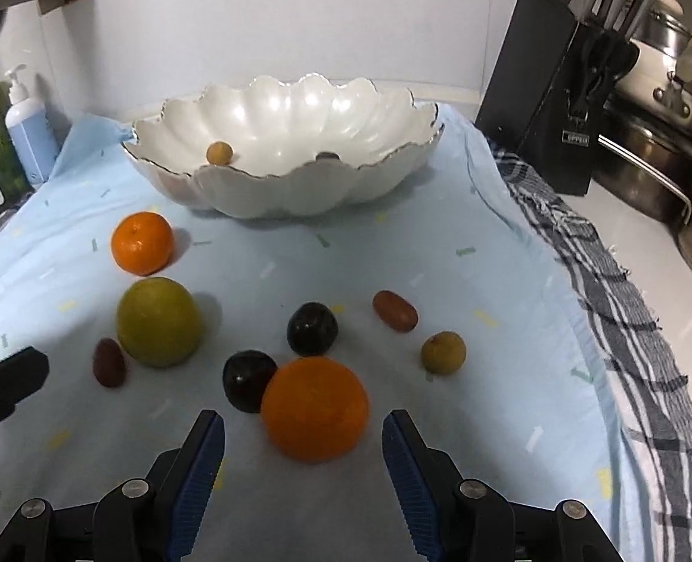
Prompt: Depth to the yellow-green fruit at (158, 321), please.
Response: It's about 161 mm away.

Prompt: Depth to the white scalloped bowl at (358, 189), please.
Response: It's about 244 mm away.

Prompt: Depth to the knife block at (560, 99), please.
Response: It's about 297 mm away.

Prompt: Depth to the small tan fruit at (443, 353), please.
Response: It's about 176 mm away.

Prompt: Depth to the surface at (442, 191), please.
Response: It's about 321 mm away.

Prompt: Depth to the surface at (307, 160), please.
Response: It's about 352 mm away.

